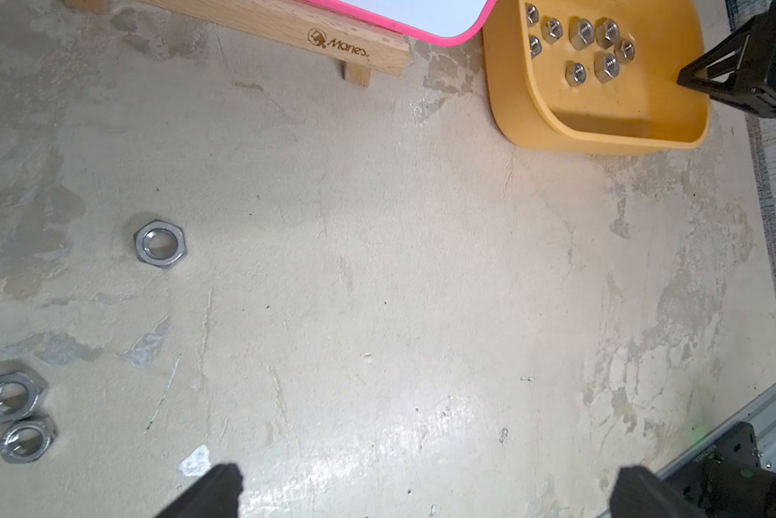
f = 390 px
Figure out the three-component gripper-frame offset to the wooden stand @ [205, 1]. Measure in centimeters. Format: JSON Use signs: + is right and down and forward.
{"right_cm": -11.4, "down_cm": -10.9, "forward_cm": 16.9}
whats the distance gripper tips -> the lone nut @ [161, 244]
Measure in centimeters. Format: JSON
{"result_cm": 21.2}
